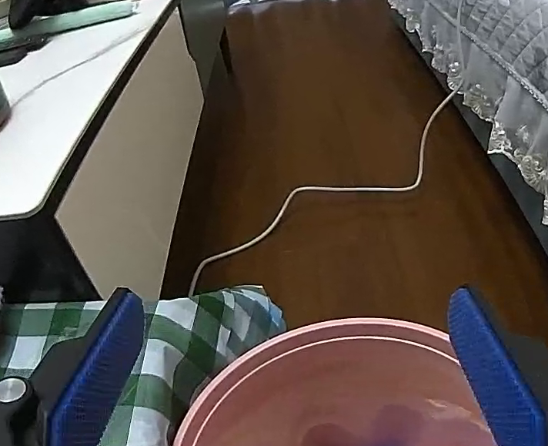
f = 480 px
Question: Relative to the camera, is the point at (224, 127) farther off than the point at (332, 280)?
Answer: yep

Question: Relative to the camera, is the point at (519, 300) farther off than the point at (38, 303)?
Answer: yep

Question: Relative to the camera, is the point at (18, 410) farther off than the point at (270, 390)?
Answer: nope

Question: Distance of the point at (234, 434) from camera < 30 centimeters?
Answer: nope

